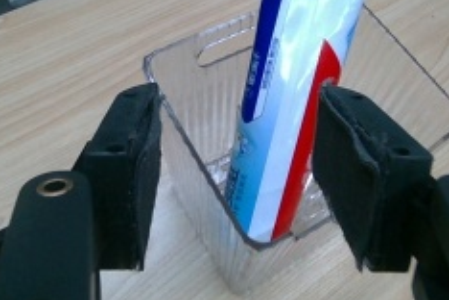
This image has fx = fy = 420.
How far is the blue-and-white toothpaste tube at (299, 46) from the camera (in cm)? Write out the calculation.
Physical size ≈ 4.1 cm
Edges: (256, 33), (344, 60)
Size in pixels = √((344 - 256)² + (60 - 33)²) = 92 px
Distance = focal length × physical size / size in pixels = 420 × 4.1 / 92 = 18.7 cm
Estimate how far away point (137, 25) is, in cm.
34.9
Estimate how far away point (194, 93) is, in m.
0.210
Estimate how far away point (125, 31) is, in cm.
34.6
